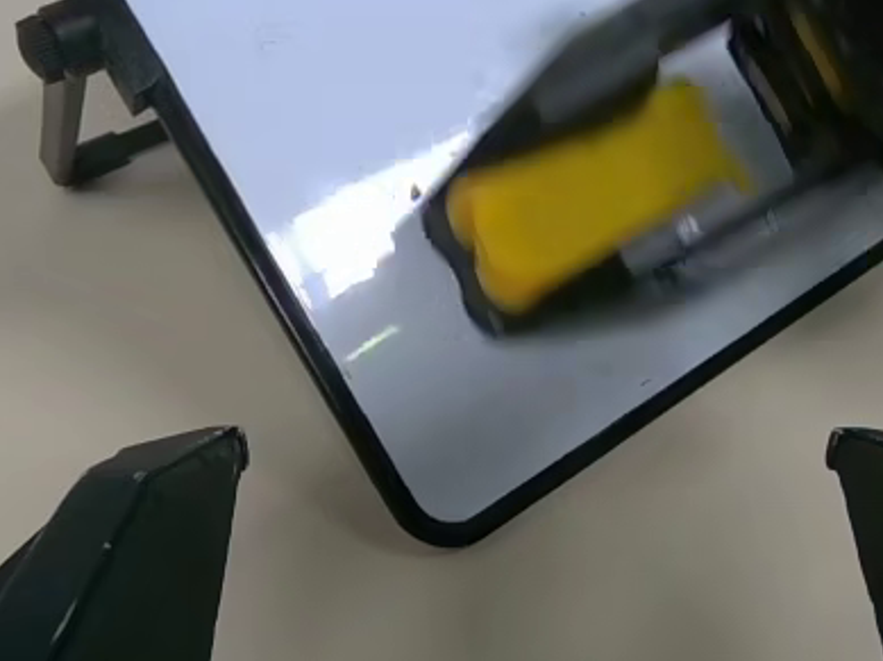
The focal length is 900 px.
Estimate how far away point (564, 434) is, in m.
0.186
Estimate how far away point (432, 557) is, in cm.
17.8
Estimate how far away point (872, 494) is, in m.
0.096
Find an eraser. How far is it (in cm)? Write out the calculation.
Location: (593, 198)
Edges: (472, 255), (718, 129)
Apparent size = √((718 - 472)² + (255 - 129)²) = 276 px
Real size ≈ 5.4 cm
Distance from the camera = focal length × real size / apparent size = 900 × 5.4 / 276 = 17.6 cm
